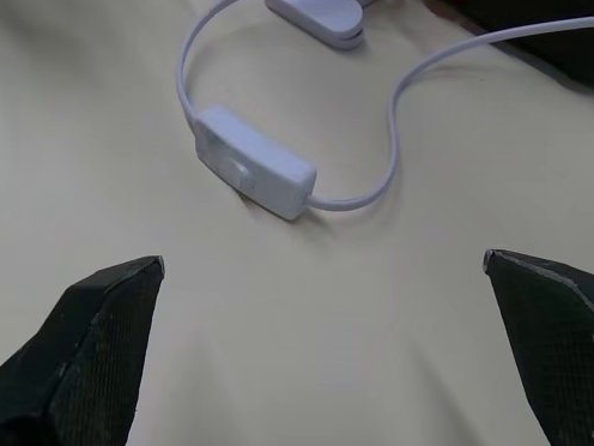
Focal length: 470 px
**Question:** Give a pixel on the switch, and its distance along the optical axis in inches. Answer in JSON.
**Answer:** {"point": [255, 162], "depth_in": 7.5}

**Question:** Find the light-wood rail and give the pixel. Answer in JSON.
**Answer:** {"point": null}

